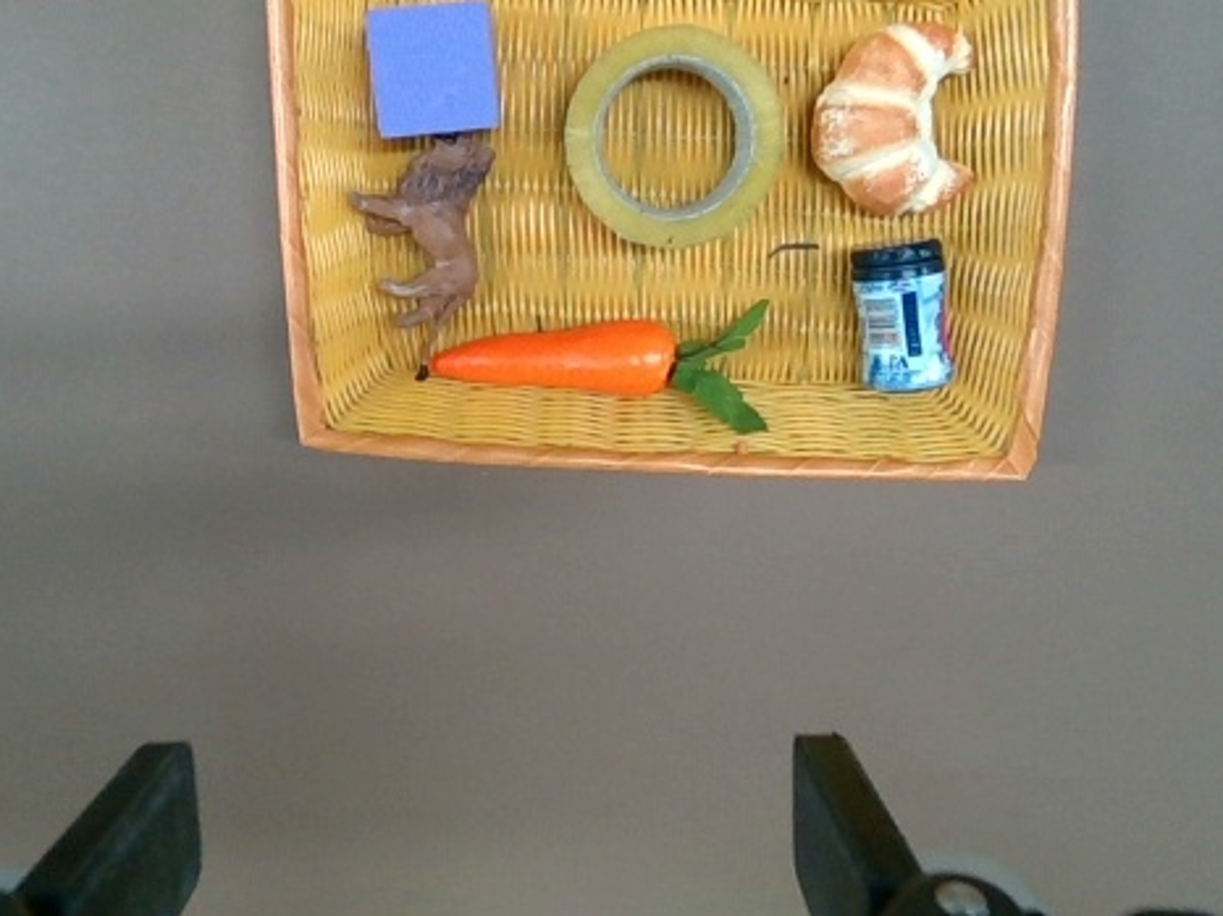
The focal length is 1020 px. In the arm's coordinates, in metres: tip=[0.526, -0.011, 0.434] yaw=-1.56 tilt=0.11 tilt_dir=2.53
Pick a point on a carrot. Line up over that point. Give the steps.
Carrot: at (620, 355)
Where the gripper would land: (583, 345)
Gap right in the image: about 0.021 m
Gap up in the image: about -0.005 m
Image right, in the arm's axes = (cos(yaw), sin(yaw)) = (cos(-1.56), sin(-1.56)) = (0.011, -1.000)
Image up, in the arm's axes = (-sin(yaw), cos(yaw)) = (1.000, 0.011)
Move = gap right * image right + gap up * image up = 0.021 * (0.011, -1.000) + (-0.005) * (1.000, 0.011) = (-0.005, -0.021) m
Goal = tip + move = (0.526, -0.011) + (-0.005, -0.021) = (0.521, -0.032) m
Distance to move = sqrt((-0.005)^2 + (-0.021)^2) = 0.022 m
Lined up to begin with (within 0.02 m)? 0.022 >= 0.02, so no
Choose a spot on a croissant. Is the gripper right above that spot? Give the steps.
Croissant: at (870, 132)
Where the gripper would land: (583, 345)
Gap right in the image: about 0.148 m
Gap up in the image: about 0.111 m
Image right, in the arm's axes = (cos(yaw), sin(yaw)) = (cos(-1.56), sin(-1.56)) = (0.011, -1.000)
Image up, in the arm's axes = (-sin(yaw), cos(yaw)) = (1.000, 0.011)
Move = gap right * image right + gap up * image up = 0.148 * (0.011, -1.000) + 0.111 * (1.000, 0.011) = (0.113, -0.147) m
Goal = tip + move = (0.526, -0.011) + (0.113, -0.147) = (0.639, -0.158) m
Distance to move = sqrt(0.113^2 + (-0.147)^2) = 0.185 m
Lined up (within 0.02 m)? 0.185 >= 0.02, so no
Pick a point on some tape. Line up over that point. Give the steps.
Tape: at (691, 51)
Where the gripper would land: (583, 345)
Gap right in the image: about 0.057 m
Gap up in the image: about 0.152 m
Image right, in the arm's axes = (cos(yaw), sin(yaw)) = (cos(-1.56), sin(-1.56)) = (0.011, -1.000)
Image up, in the arm's axes = (-sin(yaw), cos(yaw)) = (1.000, 0.011)
Move = gap right * image right + gap up * image up = 0.057 * (0.011, -1.000) + 0.152 * (1.000, 0.011) = (0.153, -0.055) m
Goal = tip + move = (0.526, -0.011) + (0.153, -0.055) = (0.679, -0.066) m
Distance to move = sqrt(0.153^2 + (-0.055)^2) = 0.163 m
Lined up to begin with (within 0.02 m)? 0.163 >= 0.02, so no
